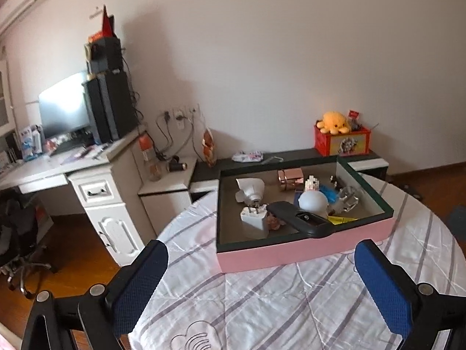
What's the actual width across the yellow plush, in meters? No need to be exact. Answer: Roughly 0.2 metres.
